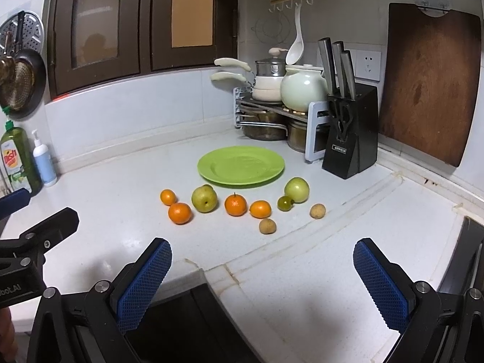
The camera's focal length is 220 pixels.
Which way should the black knife block near (352, 152) be pushed to move it toward the nearest side edge of the photo, right or left?
[A] right
[B] left
A
Suppose another picture is butted against this photo's right edge. Is the wooden cutting board near (433, 55) nearer that shared border than the opposite edge?
[A] yes
[B] no
A
If you're looking at the black knife block near (352, 152) in the image and want to look at the green apple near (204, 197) next, which way do you shift your gaze, left or right?
[A] left
[B] right
A
Of the right or left border of the picture, which does the wooden cutting board near (433, 55) sit away from?
[A] left
[B] right
A
